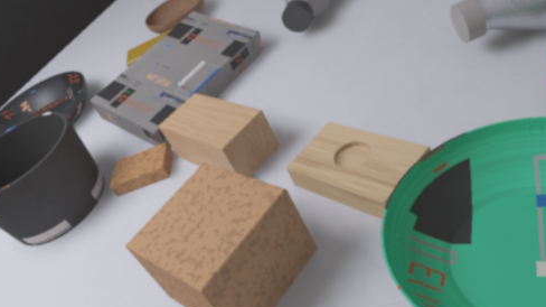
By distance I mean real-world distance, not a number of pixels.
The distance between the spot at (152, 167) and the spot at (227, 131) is 9.0 centimeters.
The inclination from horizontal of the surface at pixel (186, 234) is 0 deg.
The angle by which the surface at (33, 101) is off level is 55 deg.
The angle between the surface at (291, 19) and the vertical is 0 deg.
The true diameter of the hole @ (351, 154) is 2.5 centimeters.
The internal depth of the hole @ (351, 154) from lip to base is 0.4 centimeters.
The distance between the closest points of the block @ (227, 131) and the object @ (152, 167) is 0.7 centimeters.
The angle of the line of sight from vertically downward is 54 deg.
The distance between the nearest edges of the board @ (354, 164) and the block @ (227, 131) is 4.1 centimeters.
